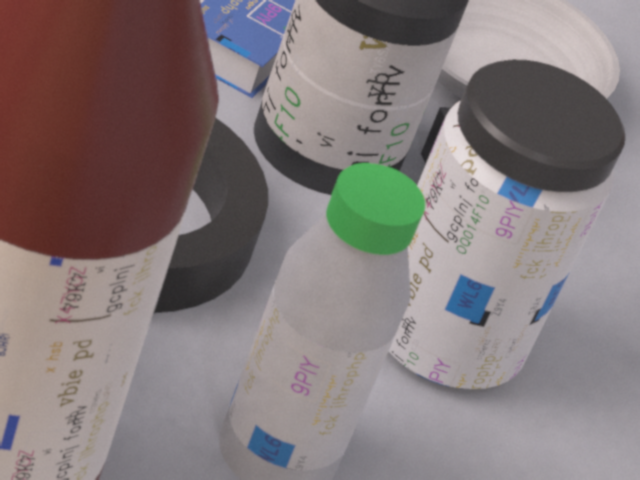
Of the two, the point at (x=627, y=176) and the point at (x=398, y=215), the one nearest the camera is the point at (x=398, y=215).
The difference in camera distance, the bottle at pixel (x=325, y=331) minus the point at (x=68, y=257), is 11 cm.
The camera sees the jar at pixel (x=503, y=219) at a depth of 72 cm.
The camera's distance to the point at (x=286, y=229) comes out to 82 cm.
The offset in depth of the point at (x=602, y=43) relative to the point at (x=425, y=81) is 13 cm.
